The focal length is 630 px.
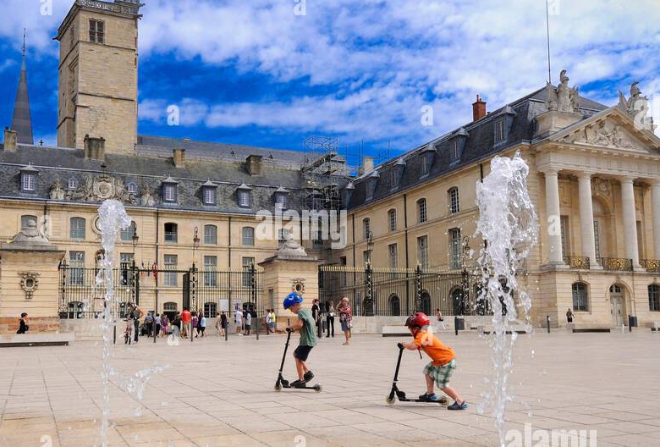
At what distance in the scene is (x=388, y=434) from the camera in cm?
567

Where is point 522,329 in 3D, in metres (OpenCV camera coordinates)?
(9.71, 5.41, 32.19)

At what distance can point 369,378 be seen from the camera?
10.6m

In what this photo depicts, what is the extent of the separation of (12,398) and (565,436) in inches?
262

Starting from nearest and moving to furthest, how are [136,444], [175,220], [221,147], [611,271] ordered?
1. [136,444]
2. [611,271]
3. [175,220]
4. [221,147]

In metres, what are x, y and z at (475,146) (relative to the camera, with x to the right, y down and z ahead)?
(9.74, -5.10, 43.63)

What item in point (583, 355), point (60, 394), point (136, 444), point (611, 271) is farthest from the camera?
point (611, 271)

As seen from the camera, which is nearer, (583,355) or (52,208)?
(583,355)

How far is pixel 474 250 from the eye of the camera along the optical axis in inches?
1590

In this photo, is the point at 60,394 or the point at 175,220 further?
the point at 175,220

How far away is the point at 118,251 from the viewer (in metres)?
43.9

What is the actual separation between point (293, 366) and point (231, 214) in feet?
125

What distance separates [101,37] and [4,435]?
58236 millimetres

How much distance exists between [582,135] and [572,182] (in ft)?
10.2

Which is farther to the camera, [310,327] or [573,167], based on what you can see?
[573,167]

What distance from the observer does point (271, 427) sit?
5950 mm

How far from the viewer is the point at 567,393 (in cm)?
832

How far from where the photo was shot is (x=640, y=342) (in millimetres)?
22970

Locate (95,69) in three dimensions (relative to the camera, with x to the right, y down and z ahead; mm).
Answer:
(-20985, -13643, 56529)

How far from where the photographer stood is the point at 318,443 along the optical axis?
17.1 feet

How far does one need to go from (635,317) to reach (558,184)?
948 cm

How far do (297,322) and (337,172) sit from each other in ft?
168

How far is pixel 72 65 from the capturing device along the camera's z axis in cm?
5824
